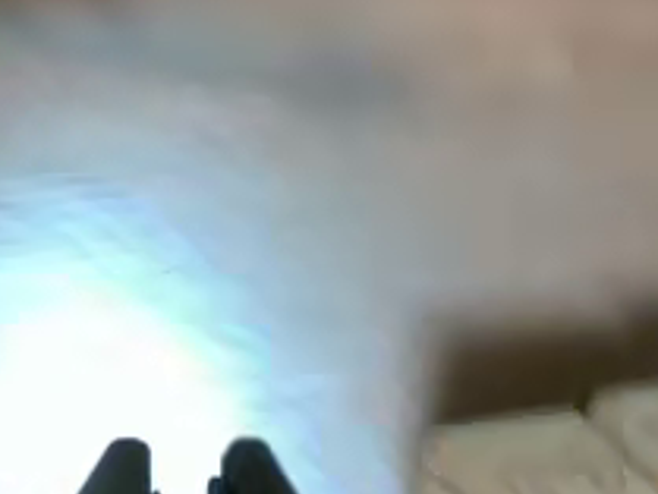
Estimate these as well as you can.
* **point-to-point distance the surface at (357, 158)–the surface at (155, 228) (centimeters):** 3.1
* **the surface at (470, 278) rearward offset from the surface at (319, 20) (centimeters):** 2.7
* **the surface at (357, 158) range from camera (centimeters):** 15.1
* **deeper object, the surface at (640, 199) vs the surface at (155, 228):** surface at (640, 199)
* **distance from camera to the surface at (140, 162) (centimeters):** 13.9
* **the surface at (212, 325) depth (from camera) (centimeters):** 15.4
